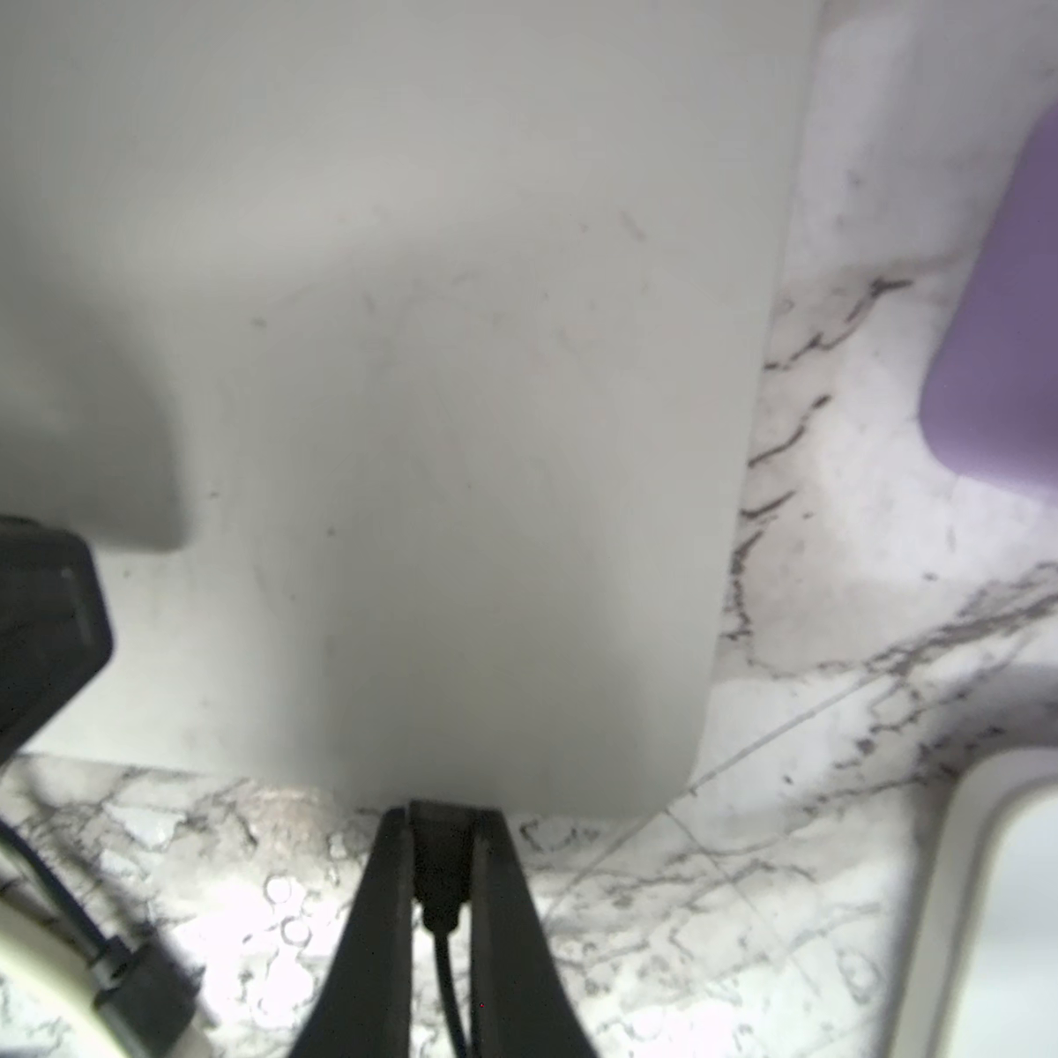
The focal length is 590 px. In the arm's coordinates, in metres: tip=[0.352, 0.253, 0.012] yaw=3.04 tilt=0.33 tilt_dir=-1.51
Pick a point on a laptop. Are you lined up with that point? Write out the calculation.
Laptop: pixel (350, 275)
Spot straight below the gripper: (448, 851)
Error right in the image ~ -0.012 m
Error up in the image ~ 0.080 m
Image right, in the arm's axes = (cos(yaw), sin(yaw)) = (cos(3.04), sin(3.04)) = (-0.995, 0.101)
Image up, in the arm's axes = (-sin(yaw), cos(yaw)) = (-0.101, -0.995)
Move = error right * image right + error up * image up = -0.012 * (-0.995, 0.101) + 0.080 * (-0.101, -0.995) = (0.004, -0.081) m
Target = tip + move = (0.352, 0.253) + (0.004, -0.081) = (0.356, 0.172) m
Length of the move = sqrt(0.004**2 + (-0.081)**2) = 0.081 m
Lined up (within 0.02 m)? 0.081 >= 0.02, so no
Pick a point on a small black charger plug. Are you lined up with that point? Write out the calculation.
Small black charger plug: pixel (440, 857)
Spot straight below the gripper: (448, 851)
Error right in the image ~ -0.001 m
Error up in the image ~ 0.003 m
Image right, in the arm's axes = (cos(yaw), sin(yaw)) = (cos(3.04), sin(3.04)) = (-0.995, 0.101)
Image up, in the arm's axes = (-sin(yaw), cos(yaw)) = (-0.101, -0.995)
Move = error right * image right + error up * image up = -0.001 * (-0.995, 0.101) + 0.003 * (-0.101, -0.995) = (0.001, -0.003) m
Target = tip + move = (0.352, 0.253) + (0.001, -0.003) = (0.353, 0.250) m
Length of the move = sqrt(0.001**2 + (-0.003)**2) = 0.003 m
Lined up (within 0.02 m)? 0.003 < 0.02, so yes
